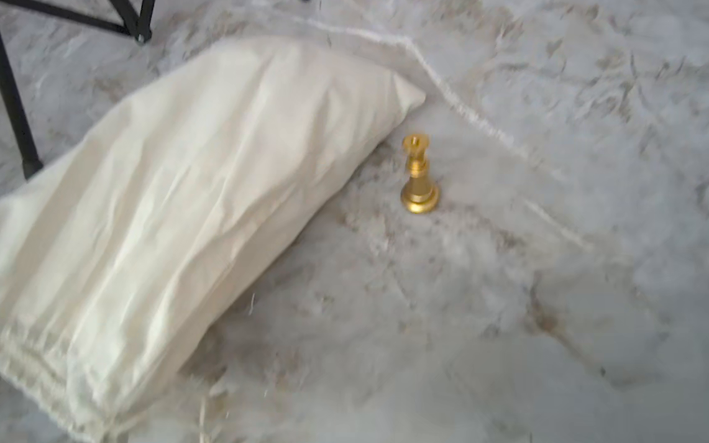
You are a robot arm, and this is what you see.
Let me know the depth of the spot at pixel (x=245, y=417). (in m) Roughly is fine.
~0.28 metres
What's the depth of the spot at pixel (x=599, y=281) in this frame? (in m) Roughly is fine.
~0.28 metres
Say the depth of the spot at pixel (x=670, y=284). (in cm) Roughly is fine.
~28 centimetres
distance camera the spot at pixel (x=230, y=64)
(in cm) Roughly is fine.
~29 centimetres
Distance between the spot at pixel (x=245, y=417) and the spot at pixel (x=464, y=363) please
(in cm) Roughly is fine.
~15 centimetres
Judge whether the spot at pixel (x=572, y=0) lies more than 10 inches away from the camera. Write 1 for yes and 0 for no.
1
